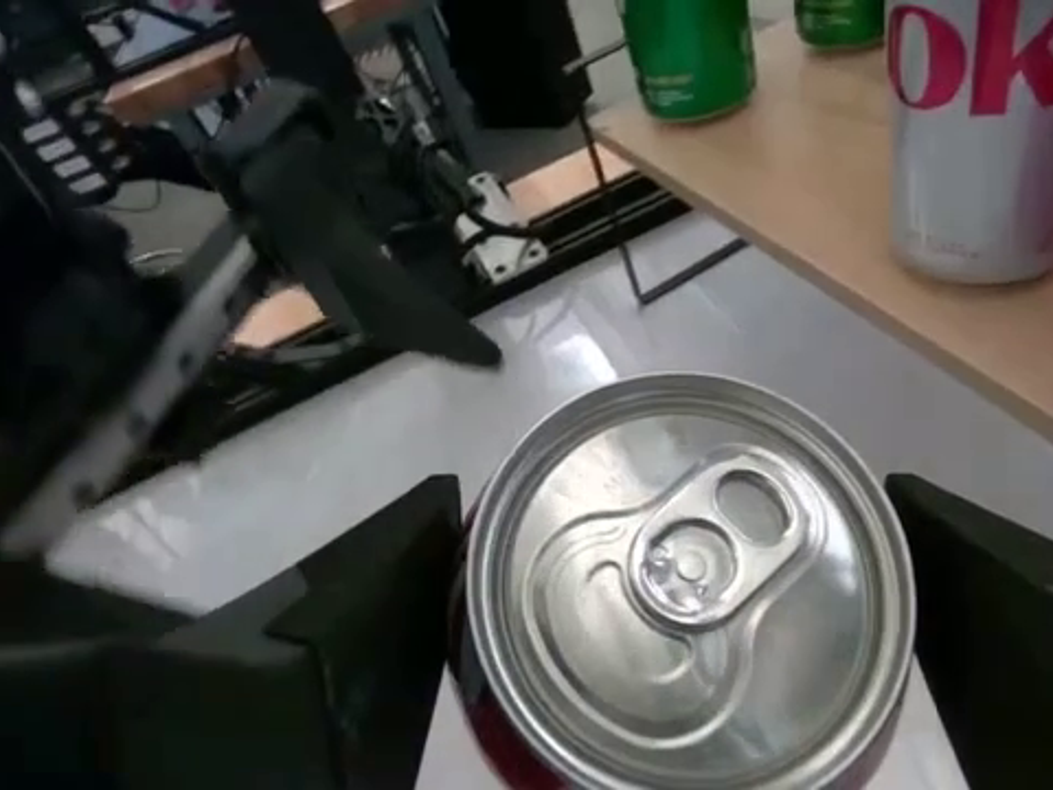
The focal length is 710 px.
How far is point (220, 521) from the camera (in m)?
0.514
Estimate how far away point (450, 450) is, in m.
0.497
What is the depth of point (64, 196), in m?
0.157
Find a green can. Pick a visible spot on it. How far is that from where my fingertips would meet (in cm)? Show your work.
Where the fingertips would meet: at (687, 519), depth ≈ 10.9 cm
Green can: at (687, 34), depth ≈ 35.7 cm
Ahead = object depth − fingertip depth = 35.7 − 10.9 = 24.8 cm
Right of the fingertips ≈ 2.4 cm
Down from the fingertips ≈ -20.2 cm
Straight-line distance = √(ahead² + right² + down²) = √(24.8² + 2.4² + (-20.2)²) = 32.1 cm
